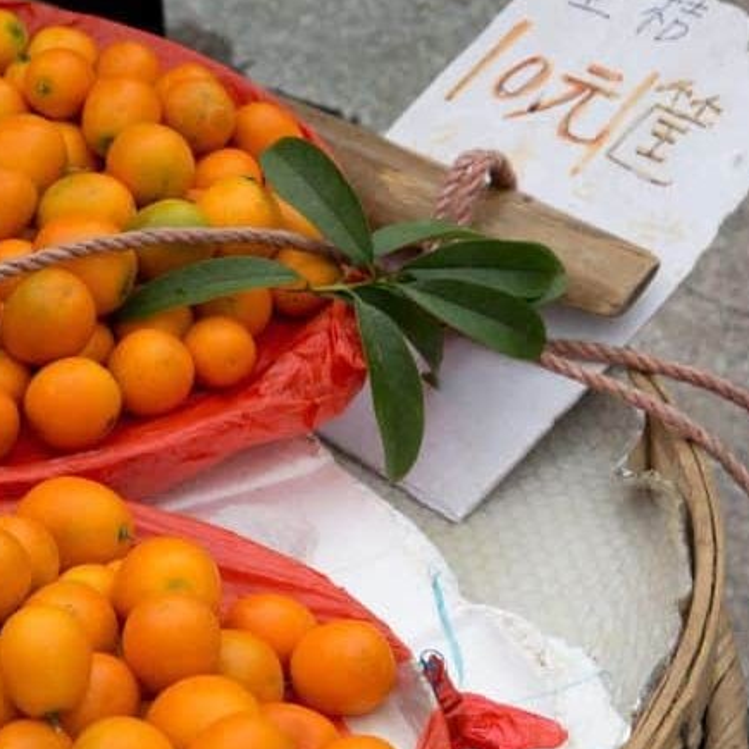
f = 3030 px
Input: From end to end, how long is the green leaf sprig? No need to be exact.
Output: 0.12m.
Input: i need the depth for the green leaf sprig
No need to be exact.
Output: Roughly 0.92m.
